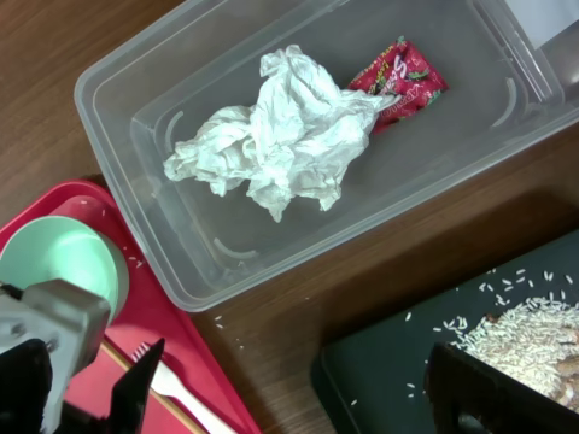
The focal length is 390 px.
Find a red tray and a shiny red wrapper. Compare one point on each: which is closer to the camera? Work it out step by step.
Red tray: pixel (151, 320), depth ≈ 36.3 cm
Shiny red wrapper: pixel (401, 74), depth ≈ 30.6 cm
Depths: 30.6 < 36.3
Closer: shiny red wrapper
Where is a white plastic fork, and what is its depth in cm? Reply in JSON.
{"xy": [167, 385], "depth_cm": 35.3}
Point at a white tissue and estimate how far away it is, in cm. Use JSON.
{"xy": [285, 142], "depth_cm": 30.4}
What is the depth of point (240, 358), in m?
0.35
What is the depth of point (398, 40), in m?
0.31
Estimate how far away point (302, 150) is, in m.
0.30
